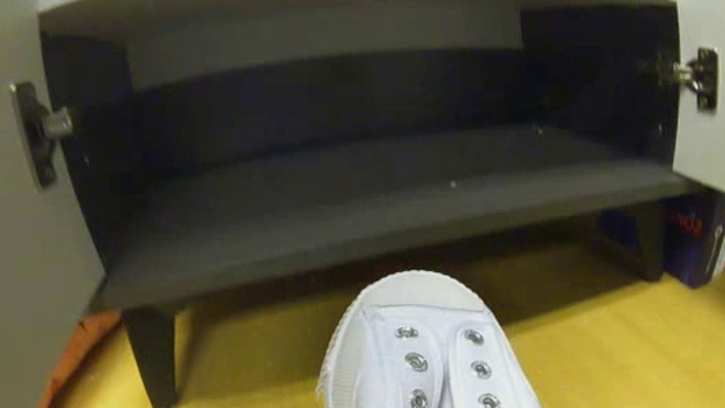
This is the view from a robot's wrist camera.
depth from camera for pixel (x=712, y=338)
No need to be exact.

27 centimetres

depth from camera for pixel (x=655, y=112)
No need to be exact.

32 centimetres

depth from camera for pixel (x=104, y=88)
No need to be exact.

30 centimetres

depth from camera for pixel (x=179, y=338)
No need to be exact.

34 centimetres

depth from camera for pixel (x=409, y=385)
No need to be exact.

15 centimetres

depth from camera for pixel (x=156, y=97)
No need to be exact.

41 centimetres

